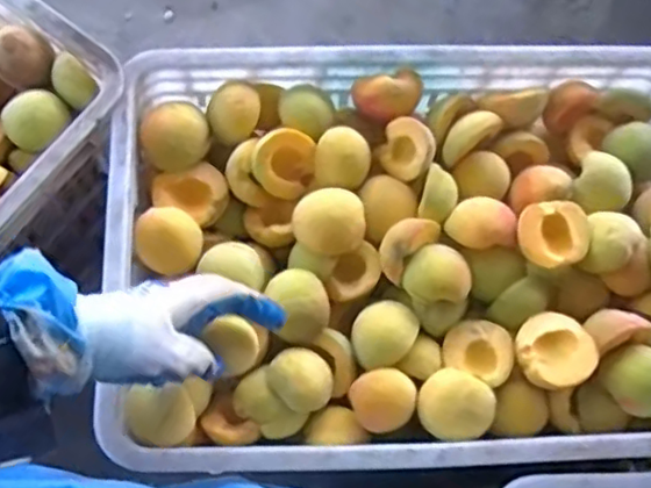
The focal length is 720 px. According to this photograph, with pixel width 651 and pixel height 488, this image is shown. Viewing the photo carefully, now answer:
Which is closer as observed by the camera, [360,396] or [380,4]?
[360,396]

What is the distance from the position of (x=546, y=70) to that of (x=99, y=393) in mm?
495

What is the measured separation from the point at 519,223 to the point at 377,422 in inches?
8.16

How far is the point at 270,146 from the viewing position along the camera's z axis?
0.627 meters

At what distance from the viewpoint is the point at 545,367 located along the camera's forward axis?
0.602m

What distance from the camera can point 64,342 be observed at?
0.409 metres

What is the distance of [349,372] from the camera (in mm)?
616

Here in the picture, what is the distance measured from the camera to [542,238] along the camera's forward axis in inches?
24.59

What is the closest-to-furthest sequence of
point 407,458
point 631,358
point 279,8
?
point 407,458 → point 631,358 → point 279,8

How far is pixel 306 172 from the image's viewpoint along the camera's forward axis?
66.2cm

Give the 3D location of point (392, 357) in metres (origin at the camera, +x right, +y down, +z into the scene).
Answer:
(0.055, 0.094, 0.603)

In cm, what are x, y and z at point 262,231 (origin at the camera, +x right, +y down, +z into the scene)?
(-5.8, -1.1, 66.0)

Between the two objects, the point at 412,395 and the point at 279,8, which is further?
the point at 279,8

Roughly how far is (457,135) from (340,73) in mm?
122

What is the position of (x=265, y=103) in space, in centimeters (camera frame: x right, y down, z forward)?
(-5.5, -12.9, 66.7)

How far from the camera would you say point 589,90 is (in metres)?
0.697

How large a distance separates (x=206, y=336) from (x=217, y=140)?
209 millimetres

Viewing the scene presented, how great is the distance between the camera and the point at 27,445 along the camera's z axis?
0.419 meters

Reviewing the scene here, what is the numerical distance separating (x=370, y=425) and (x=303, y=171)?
23.2 cm

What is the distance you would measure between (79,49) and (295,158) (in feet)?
0.706

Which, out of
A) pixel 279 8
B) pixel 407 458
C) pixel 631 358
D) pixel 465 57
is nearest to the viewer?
pixel 407 458

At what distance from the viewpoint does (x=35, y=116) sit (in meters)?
0.627

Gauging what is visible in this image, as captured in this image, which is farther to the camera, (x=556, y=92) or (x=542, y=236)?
(x=556, y=92)
